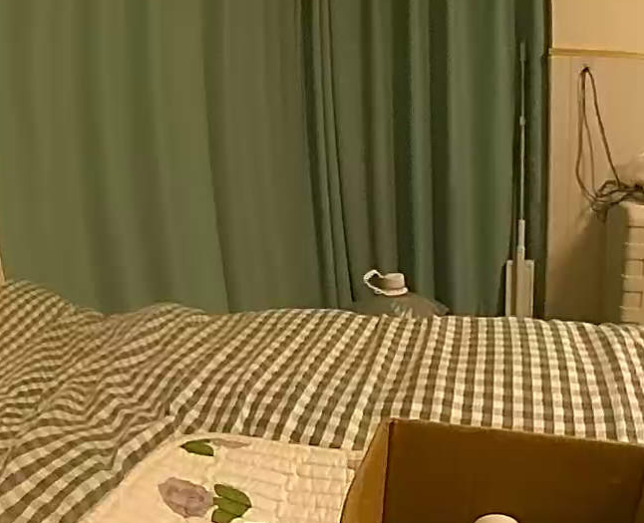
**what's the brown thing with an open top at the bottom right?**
It's an open cardboard box.

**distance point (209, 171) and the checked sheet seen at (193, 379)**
1.17 meters

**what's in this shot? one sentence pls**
A bedroom with a checked cover across the bed, an open box and a floral quilted cloth in front, and long drapes behind.

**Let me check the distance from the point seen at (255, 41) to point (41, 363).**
1.50 meters

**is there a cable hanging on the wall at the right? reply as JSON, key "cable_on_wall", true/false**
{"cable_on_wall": true}

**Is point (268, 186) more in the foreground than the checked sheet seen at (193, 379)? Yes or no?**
no

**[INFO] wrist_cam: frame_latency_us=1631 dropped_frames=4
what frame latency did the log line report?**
The frame latency was 1631 us.

